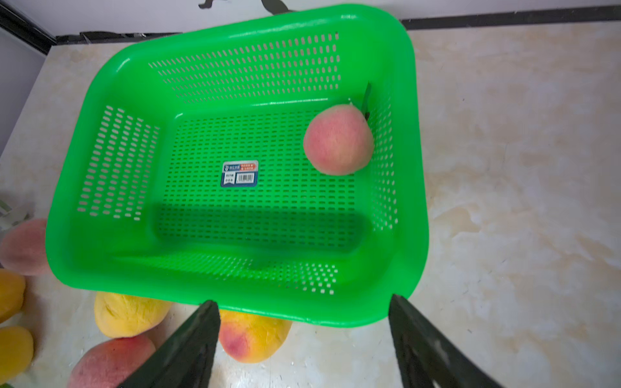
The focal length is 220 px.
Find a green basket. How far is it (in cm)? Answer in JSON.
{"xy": [83, 141], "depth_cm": 26.1}
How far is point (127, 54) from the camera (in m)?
0.275
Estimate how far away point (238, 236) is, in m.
0.287
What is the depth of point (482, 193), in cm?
23.5
